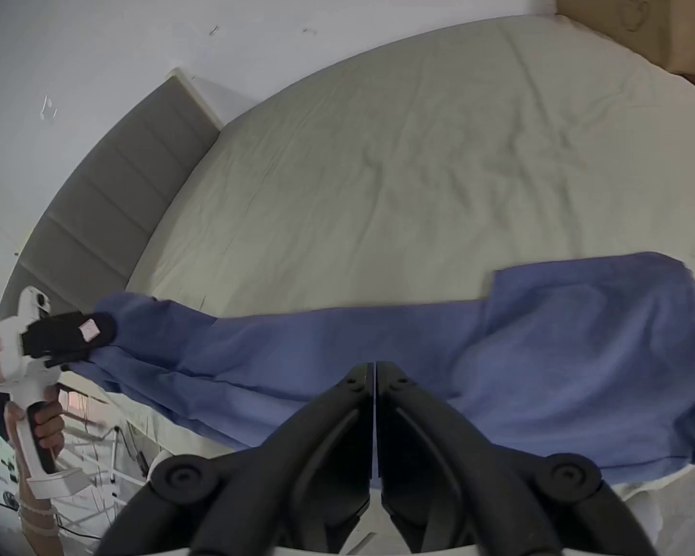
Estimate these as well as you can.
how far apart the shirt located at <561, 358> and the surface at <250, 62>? around 1.255 m
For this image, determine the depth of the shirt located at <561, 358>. around 0.147 m
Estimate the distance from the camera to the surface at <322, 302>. around 0.282 m
